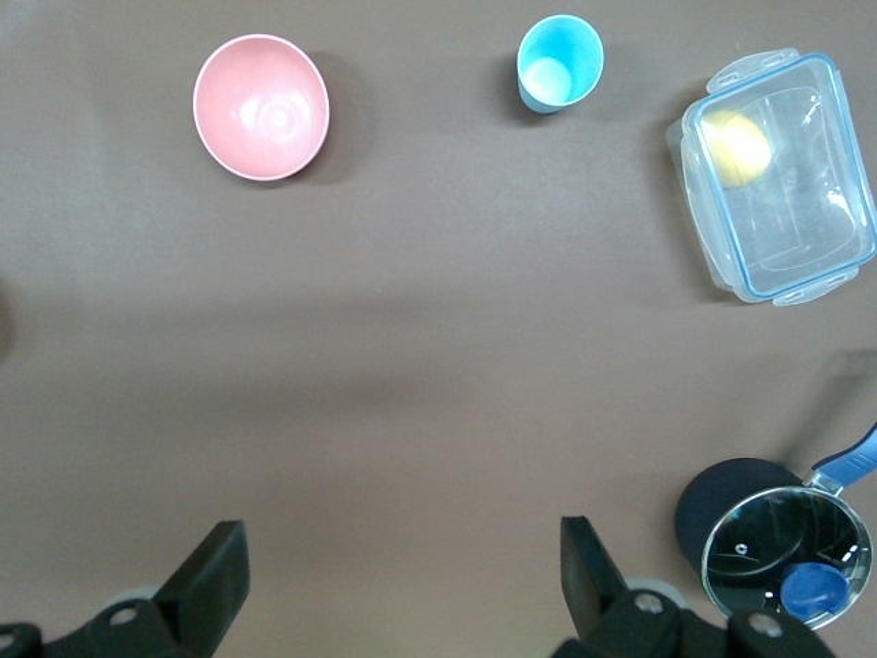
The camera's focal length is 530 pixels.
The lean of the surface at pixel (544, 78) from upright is 88°.
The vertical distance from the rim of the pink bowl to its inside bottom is 1.2 in.
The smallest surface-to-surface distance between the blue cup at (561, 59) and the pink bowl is 7.5 in.
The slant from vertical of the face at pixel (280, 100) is 82°.
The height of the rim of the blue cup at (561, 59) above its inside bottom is 2.2 in.
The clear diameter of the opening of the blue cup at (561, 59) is 2.8 in.
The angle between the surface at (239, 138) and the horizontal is 25°.
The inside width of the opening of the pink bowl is 5.0 in.
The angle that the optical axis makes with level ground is 79°.
